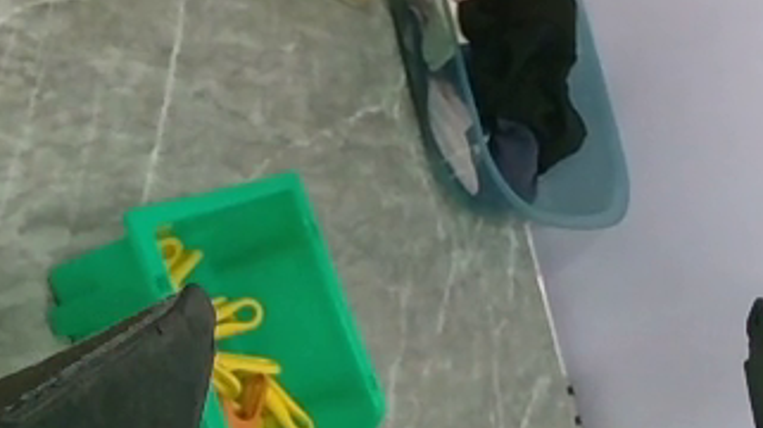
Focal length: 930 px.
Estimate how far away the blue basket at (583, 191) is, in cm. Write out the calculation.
Physical span ≈ 16.9 cm
Edge pixels: (405, 63), (587, 16)
Span in the image = √((587 − 405)² + (63 − 16)²) = 188 px
Depth = focal length × physical span ÷ span in the image = 930 × 16.9 ÷ 188 = 83.6 cm
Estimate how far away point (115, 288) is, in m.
0.421
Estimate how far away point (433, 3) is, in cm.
76.5
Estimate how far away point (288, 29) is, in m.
0.677
